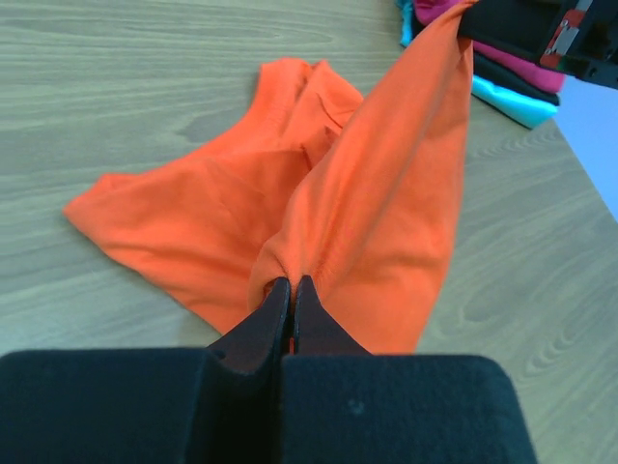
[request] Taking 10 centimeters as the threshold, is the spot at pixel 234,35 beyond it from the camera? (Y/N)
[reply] Y
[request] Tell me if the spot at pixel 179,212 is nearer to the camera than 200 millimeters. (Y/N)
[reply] N
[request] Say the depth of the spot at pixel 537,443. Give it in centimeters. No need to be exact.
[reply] Around 31 centimeters
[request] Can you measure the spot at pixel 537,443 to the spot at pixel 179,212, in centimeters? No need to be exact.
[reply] Around 34 centimeters
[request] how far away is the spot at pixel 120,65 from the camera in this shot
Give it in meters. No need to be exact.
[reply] Around 0.27 meters
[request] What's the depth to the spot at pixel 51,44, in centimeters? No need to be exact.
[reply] Around 25 centimeters
